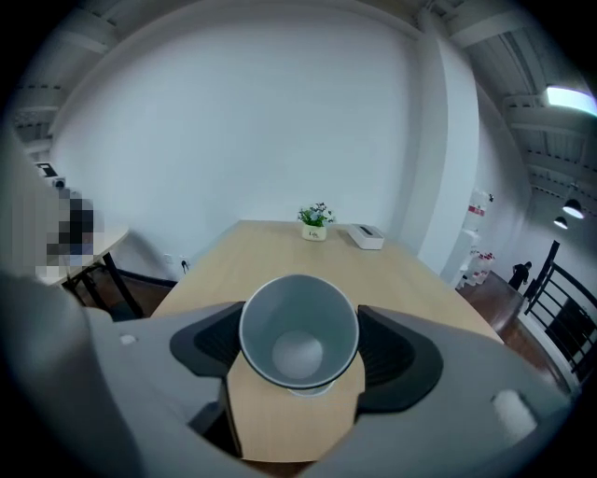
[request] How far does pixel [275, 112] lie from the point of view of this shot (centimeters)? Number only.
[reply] 64.5
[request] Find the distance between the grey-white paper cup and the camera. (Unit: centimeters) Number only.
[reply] 10.3
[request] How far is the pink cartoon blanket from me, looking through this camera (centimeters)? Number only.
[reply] Pink cartoon blanket not visible
